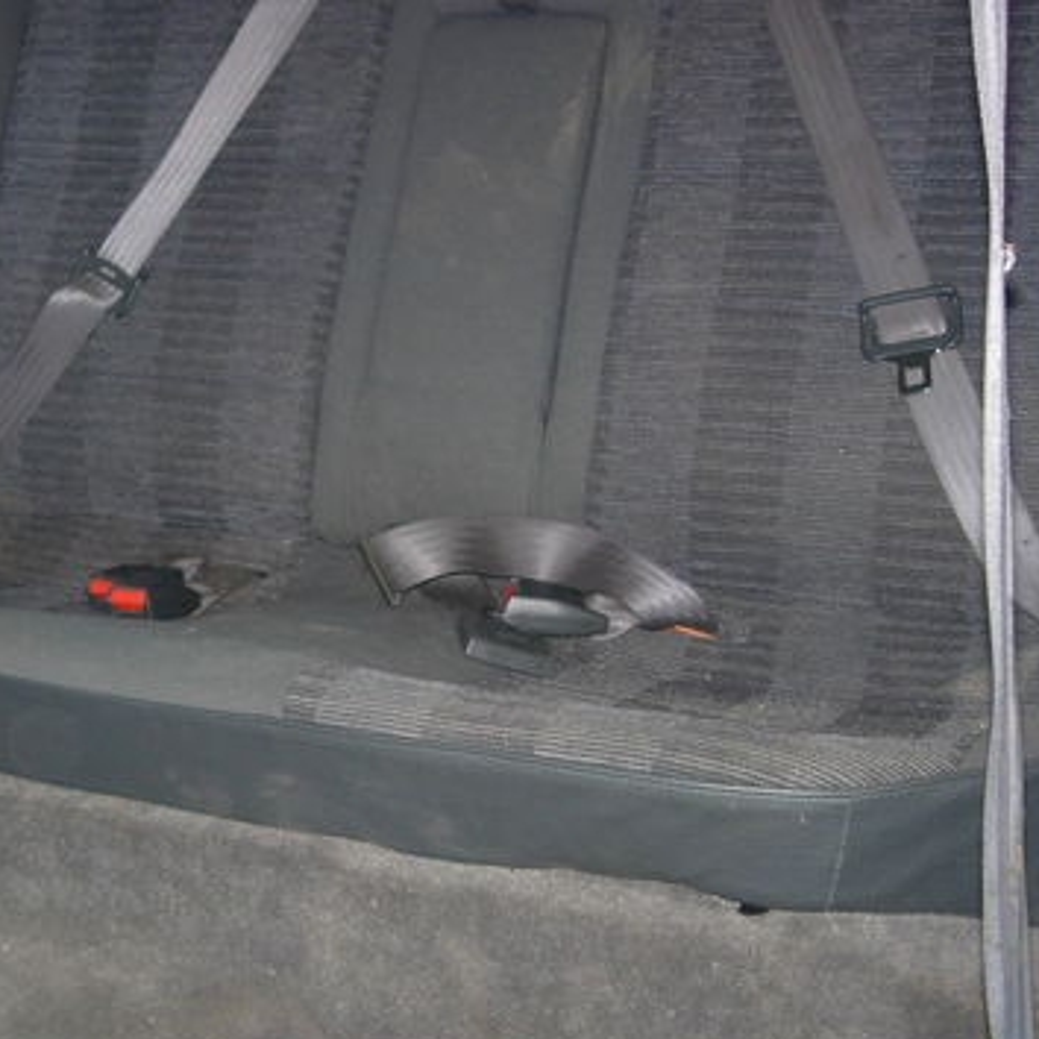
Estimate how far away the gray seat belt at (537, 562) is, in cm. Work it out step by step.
Opposite edges: (360, 546), (701, 596)
Real size ≈ 24.5 cm
Apparent size = √((701 − 360)² + (596 − 546)²) = 345 px
Focal length ≈ 2060 px
Depth = focal length × real size / apparent size = 2060 × 24.5 / 345 = 146.3 cm
